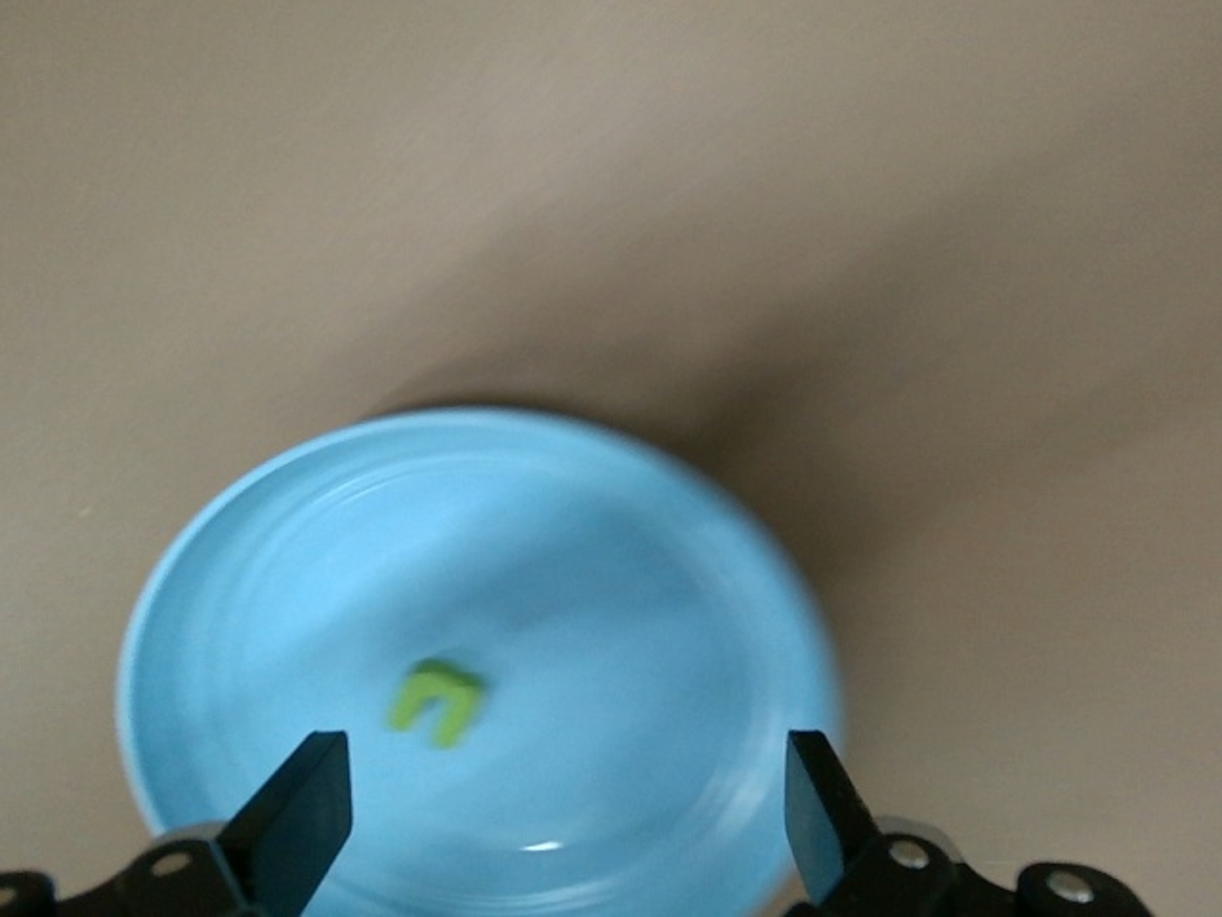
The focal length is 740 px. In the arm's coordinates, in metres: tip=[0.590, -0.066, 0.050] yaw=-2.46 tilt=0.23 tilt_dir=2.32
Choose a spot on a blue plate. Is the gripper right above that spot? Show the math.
Blue plate: pixel (566, 654)
Spot straight below the gripper: (577, 626)
Gap right in the picture ≈ -0.004 m
Gap up in the picture ≈ -0.008 m
Picture right, in the arm's axes = (cos(yaw), sin(yaw)) = (cos(-2.46), sin(-2.46)) = (-0.777, -0.630)
Picture up, in the arm's axes = (-sin(yaw), cos(yaw)) = (0.630, -0.777)
Move = gap right * picture right + gap up * picture up = -0.004 * (-0.777, -0.630) + (-0.008) * (0.630, -0.777) = (-0.002, 0.009) m
New position = tip + move = (0.590, -0.066) + (-0.002, 0.009) = (0.588, -0.057) m
Length of the move = sqrt((-0.002)^2 + 0.009^2) = 0.009 m
Lined up (within 0.02 m)? 0.009 < 0.02, so yes
